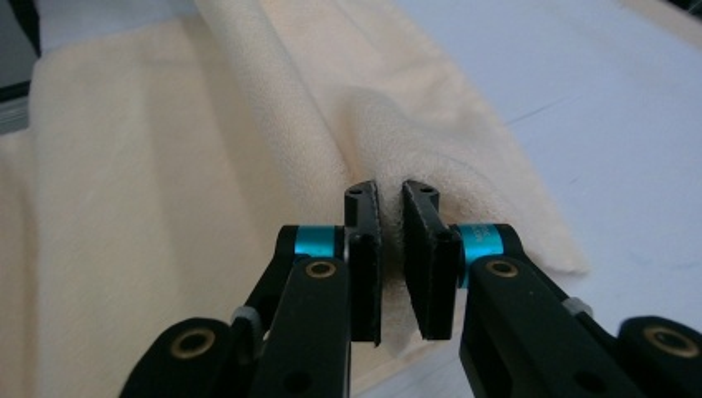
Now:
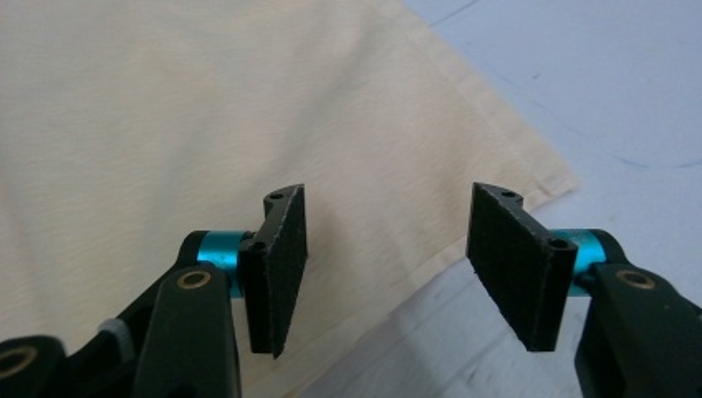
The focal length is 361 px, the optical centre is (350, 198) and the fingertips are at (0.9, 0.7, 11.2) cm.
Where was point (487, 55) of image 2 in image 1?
[541, 155]
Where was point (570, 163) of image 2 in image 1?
[590, 251]
